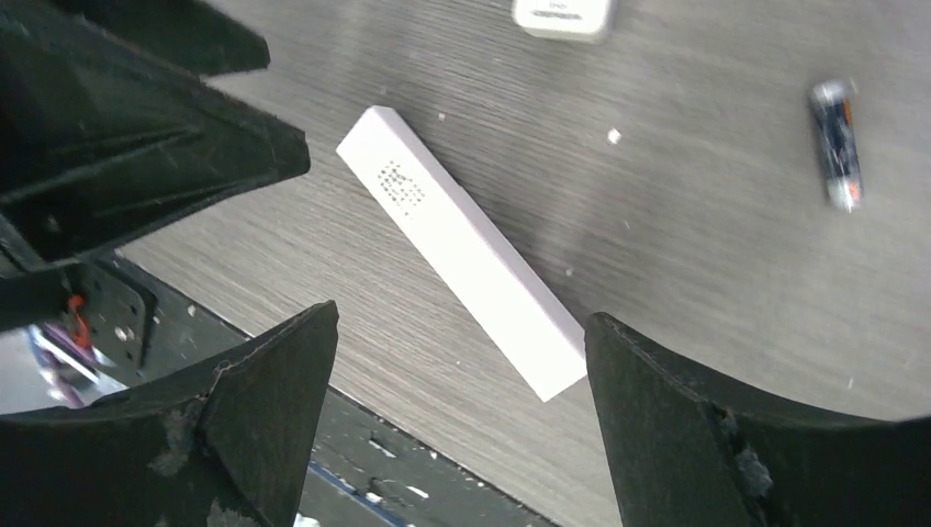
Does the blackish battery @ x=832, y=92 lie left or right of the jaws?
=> right
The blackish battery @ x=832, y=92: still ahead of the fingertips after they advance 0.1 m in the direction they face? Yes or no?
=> no
